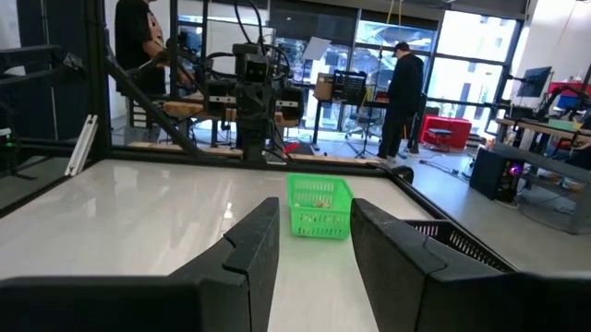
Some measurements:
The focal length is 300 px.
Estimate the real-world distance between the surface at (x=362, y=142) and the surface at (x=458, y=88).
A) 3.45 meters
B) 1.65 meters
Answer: B) 1.65 meters
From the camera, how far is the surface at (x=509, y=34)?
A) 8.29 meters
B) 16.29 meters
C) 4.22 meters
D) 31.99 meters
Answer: C) 4.22 meters
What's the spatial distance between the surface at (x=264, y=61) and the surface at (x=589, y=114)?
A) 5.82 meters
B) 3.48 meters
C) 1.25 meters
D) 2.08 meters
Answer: B) 3.48 meters
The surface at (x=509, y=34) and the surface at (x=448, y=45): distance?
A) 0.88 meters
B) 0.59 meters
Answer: A) 0.88 meters
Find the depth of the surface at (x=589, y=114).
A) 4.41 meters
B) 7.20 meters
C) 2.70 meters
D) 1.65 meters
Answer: C) 2.70 meters
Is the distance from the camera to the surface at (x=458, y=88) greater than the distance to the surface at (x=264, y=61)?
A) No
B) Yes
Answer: B) Yes
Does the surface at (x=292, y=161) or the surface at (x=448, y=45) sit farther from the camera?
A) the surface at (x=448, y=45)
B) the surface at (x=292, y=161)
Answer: A) the surface at (x=448, y=45)
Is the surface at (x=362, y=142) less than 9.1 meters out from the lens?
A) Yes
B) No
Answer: A) Yes
